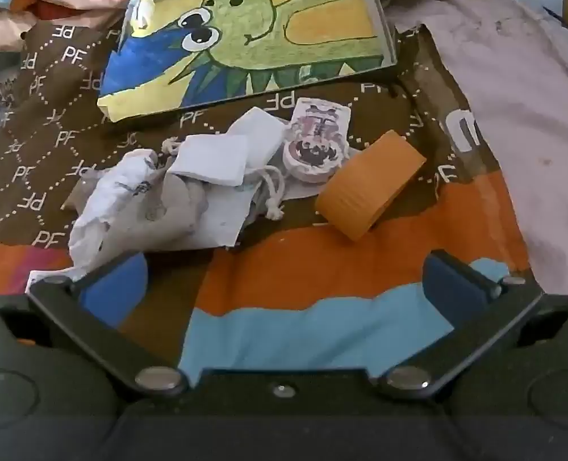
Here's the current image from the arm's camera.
For this image, determine the depth of the surface at (275, 324). (in cm) Number only.
27.4

What's the camera depth reading for the surface at (63, 80), in cm? Number only.
51.8

Is distance camera to the surface at (513, 131) smaller than 70 cm? Answer yes or no.
yes

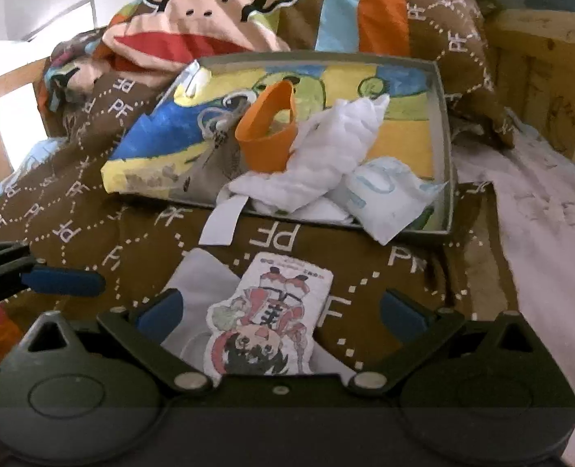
For this image, determine the depth of the surface at (269, 129). (in cm) Number only.
29.7

What's the camera depth reading for the surface at (439, 456), in cm? Number only.
3.6

Is distance camera to the surface at (162, 47) smaller than 70 cm? Answer yes or no.
yes

